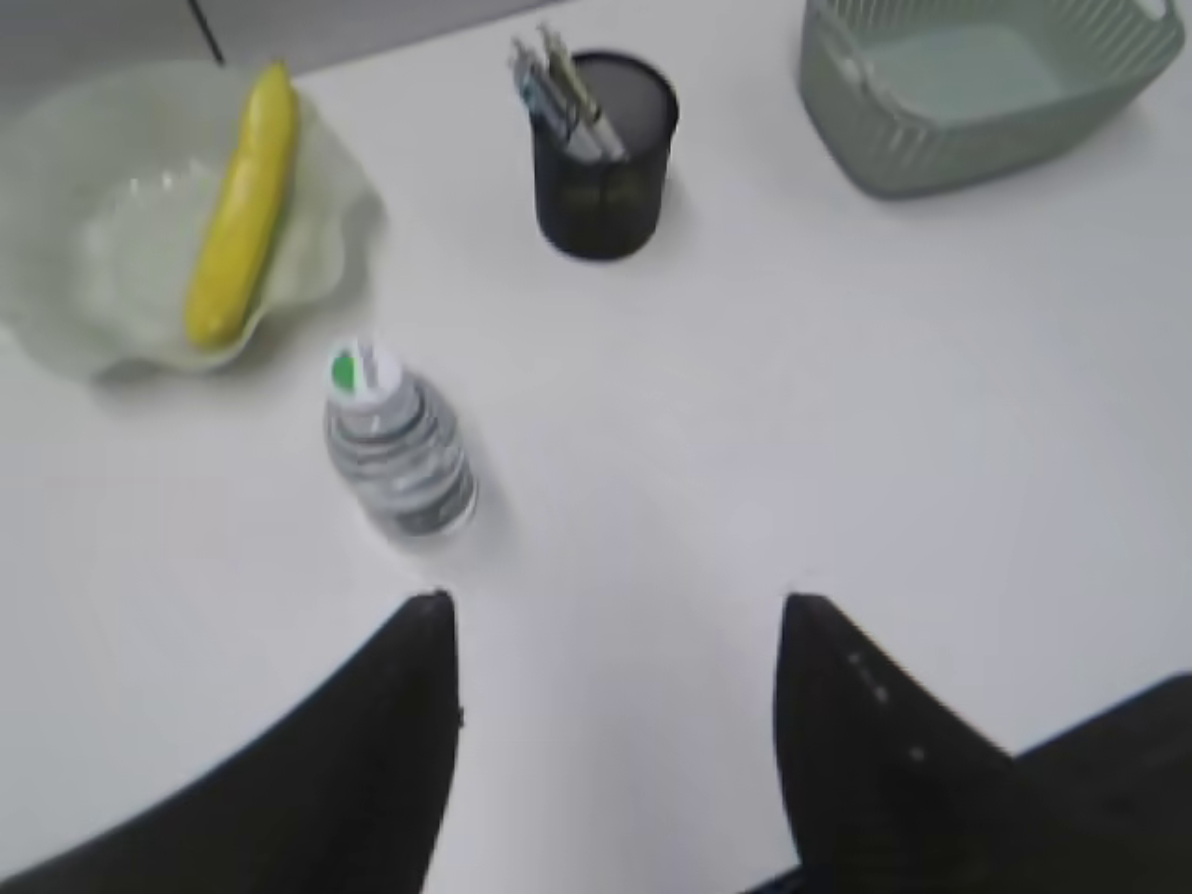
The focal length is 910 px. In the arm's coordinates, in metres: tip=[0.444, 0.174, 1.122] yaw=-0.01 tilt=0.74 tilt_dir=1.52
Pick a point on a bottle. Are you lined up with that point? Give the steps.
Bottle: at (395, 446)
Going straight down, the gripper lands at: (569, 743)
Gap right in the picture ≈ -0.075 m
Gap up in the picture ≈ 0.108 m
Picture right, in the arm's axes = (cos(yaw), sin(yaw)) = (cos(-0.01), sin(-0.01)) = (1.000, -0.010)
Picture up, in the arm's axes = (-sin(yaw), cos(yaw)) = (0.010, 1.000)
Move = gap right * picture right + gap up * picture up = -0.075 * (1.000, -0.010) + 0.108 * (0.010, 1.000) = (-0.074, 0.109) m
Target = tip + move = (0.444, 0.174) + (-0.074, 0.109) = (0.370, 0.283) m
Length of the move = sqrt((-0.074)^2 + 0.109^2) = 0.132 m
Lined up (within 0.02 m)? 0.132 >= 0.02, so no
